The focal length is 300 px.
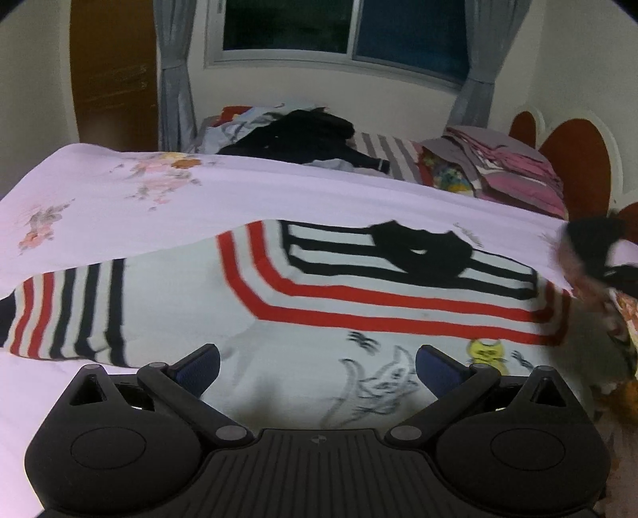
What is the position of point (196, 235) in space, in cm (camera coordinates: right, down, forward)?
(-16.3, -5.5, 36.3)

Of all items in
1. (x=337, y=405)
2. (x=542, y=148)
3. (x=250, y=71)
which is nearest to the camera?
(x=337, y=405)

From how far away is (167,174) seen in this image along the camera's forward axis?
467 mm

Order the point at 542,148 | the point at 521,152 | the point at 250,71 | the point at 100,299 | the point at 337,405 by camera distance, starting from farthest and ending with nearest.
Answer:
the point at 250,71, the point at 542,148, the point at 521,152, the point at 100,299, the point at 337,405

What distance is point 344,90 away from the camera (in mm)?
1561

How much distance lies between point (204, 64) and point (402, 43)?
4.106 feet

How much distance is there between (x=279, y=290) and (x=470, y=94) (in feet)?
6.205

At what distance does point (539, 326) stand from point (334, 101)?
5.714ft

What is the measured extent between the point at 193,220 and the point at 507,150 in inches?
45.19

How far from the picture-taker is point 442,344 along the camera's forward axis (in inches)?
11.30

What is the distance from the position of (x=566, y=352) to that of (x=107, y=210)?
70.3cm

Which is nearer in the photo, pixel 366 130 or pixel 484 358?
pixel 484 358

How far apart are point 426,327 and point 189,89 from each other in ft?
6.476

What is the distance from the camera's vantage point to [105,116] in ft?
5.009

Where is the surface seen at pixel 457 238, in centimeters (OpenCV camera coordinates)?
(20.7, -5.8, 41.6)

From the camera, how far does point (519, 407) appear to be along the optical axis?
0.201 ft

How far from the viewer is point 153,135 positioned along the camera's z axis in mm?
1644

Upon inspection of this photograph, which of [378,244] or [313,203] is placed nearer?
[378,244]

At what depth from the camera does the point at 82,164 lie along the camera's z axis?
0.455m

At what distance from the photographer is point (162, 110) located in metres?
1.460

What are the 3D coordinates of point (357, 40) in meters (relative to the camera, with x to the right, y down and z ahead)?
(0.221, -1.449, 1.378)

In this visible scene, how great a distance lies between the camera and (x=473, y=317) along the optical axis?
317mm
